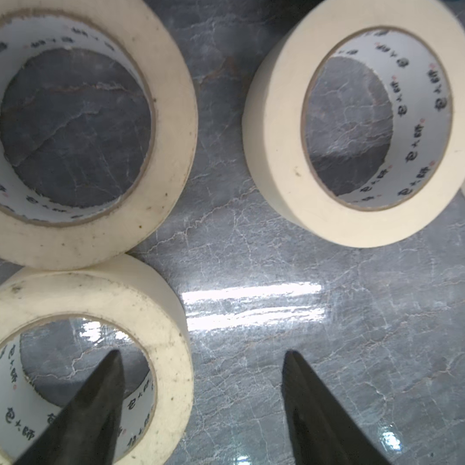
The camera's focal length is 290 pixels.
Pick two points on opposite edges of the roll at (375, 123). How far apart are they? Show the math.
Physical size ≈ 11.6 cm
Edges: (287, 35), (451, 199)
Size in the image = √((451 - 287)² + (199 - 35)²) = 232 px
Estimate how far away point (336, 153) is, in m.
0.175
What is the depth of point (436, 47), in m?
0.138
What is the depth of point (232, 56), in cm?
15.8
